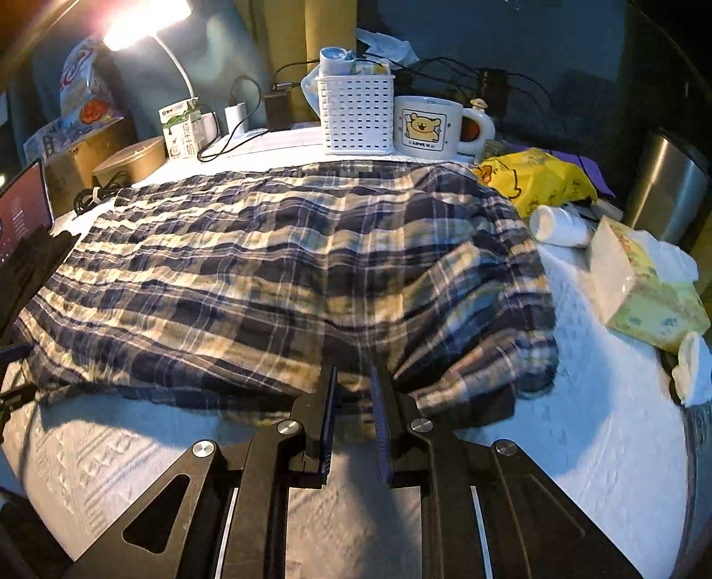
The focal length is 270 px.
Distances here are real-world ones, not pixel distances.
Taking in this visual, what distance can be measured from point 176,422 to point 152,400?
22 millimetres

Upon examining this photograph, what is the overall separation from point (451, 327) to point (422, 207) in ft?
0.261

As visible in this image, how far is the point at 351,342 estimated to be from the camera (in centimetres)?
12.5

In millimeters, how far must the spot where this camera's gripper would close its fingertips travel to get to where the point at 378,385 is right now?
34

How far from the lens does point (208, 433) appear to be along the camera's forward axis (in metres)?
0.115

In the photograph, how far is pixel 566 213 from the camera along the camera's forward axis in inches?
6.93

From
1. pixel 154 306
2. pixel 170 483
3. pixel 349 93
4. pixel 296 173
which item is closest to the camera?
pixel 170 483

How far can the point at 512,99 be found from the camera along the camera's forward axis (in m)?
0.313

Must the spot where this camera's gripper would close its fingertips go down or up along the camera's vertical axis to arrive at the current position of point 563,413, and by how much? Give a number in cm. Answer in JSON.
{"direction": "down", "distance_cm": 2.2}

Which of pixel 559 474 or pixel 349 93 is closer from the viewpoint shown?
pixel 559 474

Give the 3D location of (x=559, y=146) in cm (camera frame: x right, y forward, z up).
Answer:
(39.3, 35.0, 30.6)

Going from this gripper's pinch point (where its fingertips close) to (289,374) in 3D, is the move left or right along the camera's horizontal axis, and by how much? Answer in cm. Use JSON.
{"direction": "left", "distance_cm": 3.0}

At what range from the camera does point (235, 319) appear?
0.130 m

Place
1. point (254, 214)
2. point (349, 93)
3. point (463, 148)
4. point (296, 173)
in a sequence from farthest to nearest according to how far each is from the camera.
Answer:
point (463, 148) > point (349, 93) > point (296, 173) > point (254, 214)

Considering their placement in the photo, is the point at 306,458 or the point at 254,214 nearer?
the point at 306,458

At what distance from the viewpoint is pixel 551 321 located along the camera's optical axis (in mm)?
105

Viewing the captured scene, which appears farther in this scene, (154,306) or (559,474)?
(154,306)

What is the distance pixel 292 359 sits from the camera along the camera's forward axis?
0.397ft

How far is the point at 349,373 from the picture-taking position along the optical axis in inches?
4.66

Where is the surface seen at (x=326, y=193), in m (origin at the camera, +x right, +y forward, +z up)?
(-0.021, 0.192, 0.083)

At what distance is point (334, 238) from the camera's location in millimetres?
160

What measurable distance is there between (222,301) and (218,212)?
113 millimetres

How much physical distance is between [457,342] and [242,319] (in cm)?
10.2

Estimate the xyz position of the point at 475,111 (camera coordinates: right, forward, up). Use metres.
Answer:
(0.167, 0.283, 0.269)

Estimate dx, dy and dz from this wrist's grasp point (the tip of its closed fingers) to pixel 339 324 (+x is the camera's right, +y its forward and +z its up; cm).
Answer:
(-0.8, 0.1, 2.7)

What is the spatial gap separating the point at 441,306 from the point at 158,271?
18.7 cm

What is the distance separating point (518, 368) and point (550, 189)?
200mm
